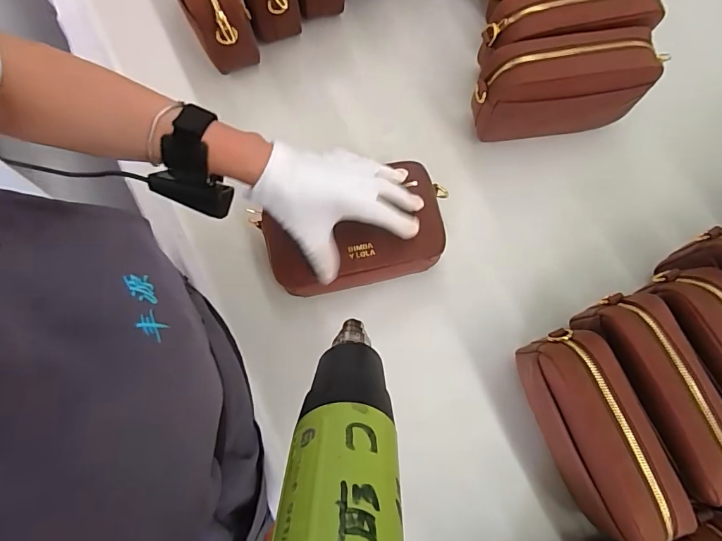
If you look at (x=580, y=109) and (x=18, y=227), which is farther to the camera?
(x=580, y=109)

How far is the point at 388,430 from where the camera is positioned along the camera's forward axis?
0.895 ft

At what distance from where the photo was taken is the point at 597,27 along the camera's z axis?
1.408 feet

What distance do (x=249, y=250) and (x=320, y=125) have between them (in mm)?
192

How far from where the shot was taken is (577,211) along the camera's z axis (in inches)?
20.38

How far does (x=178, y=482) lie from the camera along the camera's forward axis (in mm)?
238

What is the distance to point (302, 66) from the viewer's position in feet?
1.912

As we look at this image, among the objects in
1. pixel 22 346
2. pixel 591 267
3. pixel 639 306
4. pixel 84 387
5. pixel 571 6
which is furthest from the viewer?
pixel 591 267

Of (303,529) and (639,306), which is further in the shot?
(639,306)

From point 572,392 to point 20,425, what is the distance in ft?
1.228

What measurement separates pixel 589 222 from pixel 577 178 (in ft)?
0.196

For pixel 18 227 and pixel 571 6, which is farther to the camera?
pixel 571 6

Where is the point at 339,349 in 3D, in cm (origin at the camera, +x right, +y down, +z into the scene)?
(-1.6, 6.3, 34.3)

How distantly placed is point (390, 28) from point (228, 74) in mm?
227

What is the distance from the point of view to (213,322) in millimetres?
472

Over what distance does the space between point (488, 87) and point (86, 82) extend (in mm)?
370

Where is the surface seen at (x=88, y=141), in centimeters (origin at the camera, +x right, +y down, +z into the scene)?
(-21.4, -10.3, 35.9)

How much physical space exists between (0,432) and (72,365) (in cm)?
3.5

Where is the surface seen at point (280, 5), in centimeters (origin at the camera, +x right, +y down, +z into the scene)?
(-9.0, -30.6, 50.1)

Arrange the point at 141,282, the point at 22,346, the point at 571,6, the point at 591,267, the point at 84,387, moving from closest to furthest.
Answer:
the point at 22,346
the point at 84,387
the point at 141,282
the point at 571,6
the point at 591,267

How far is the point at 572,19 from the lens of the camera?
434 mm

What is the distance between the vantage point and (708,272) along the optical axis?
0.377 meters

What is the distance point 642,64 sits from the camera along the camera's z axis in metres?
0.419
